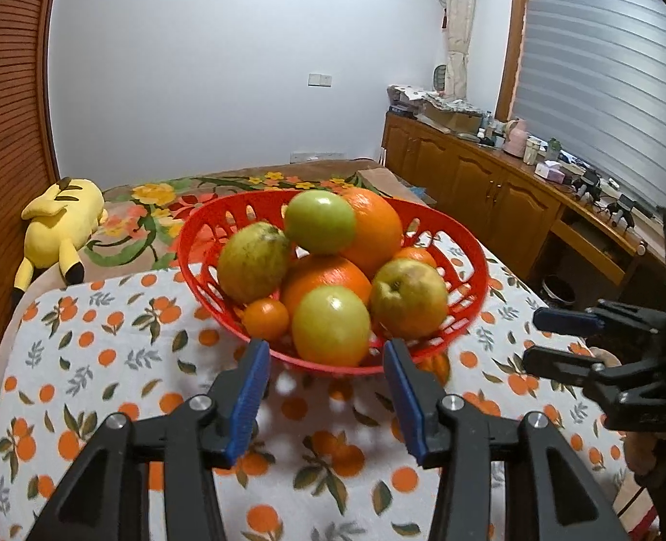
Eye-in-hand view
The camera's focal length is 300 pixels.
Question: Find how much deeper the cloth at 103,344 is than the blotched apple at 409,298 in this image.
Answer: 2.9 centimetres

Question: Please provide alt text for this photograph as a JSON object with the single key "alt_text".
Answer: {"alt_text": "A red plastic basket of assorted fruit above a white cloth with an orange fruit print, with black and blue gripper jaws in the foreground and a room with wooden furniture behind."}

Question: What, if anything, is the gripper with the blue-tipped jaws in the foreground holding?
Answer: The gripper's blue-tipped jaws are open and hold nothing between them.

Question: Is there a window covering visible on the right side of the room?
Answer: Yes, a striped blind covers the window on the right.

